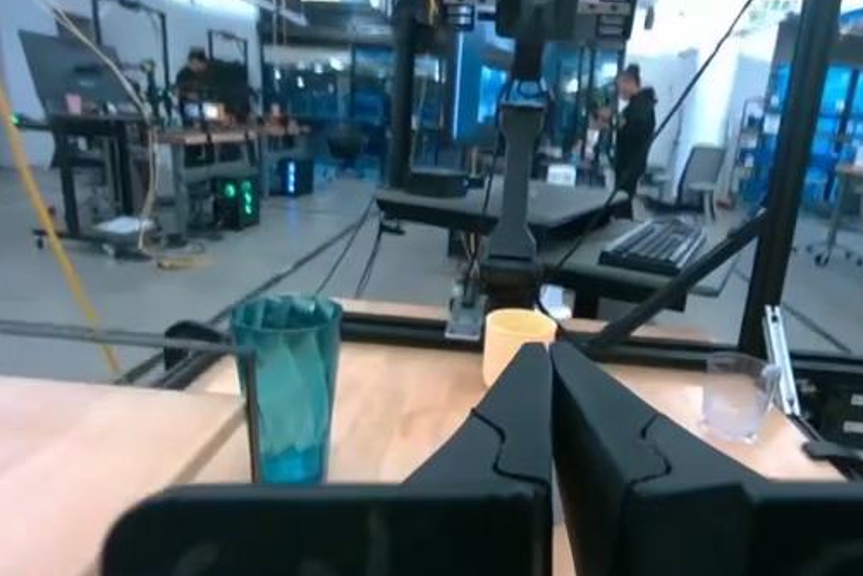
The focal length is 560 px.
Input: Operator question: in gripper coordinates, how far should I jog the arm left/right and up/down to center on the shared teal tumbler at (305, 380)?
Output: left by 0.167 meters / down by 0.179 meters
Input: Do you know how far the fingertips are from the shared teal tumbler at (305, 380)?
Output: approx. 0.384 meters
